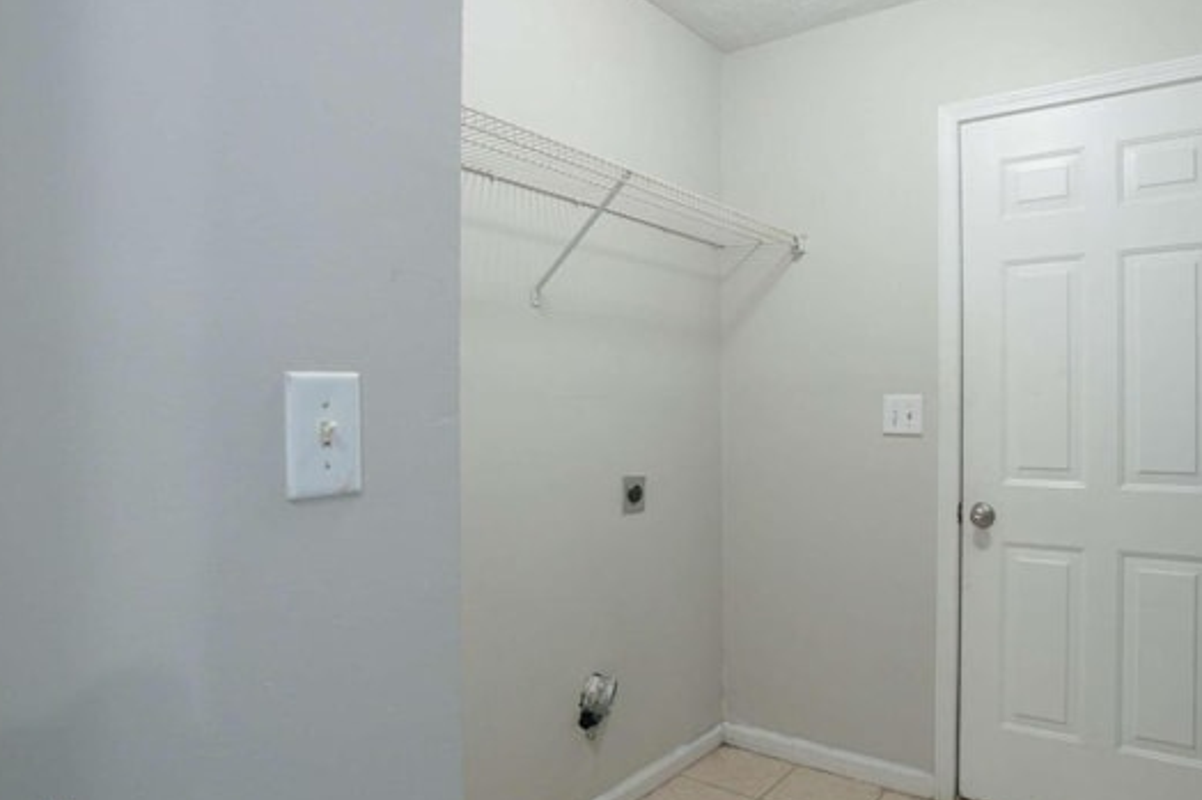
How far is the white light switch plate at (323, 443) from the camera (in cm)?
73.9
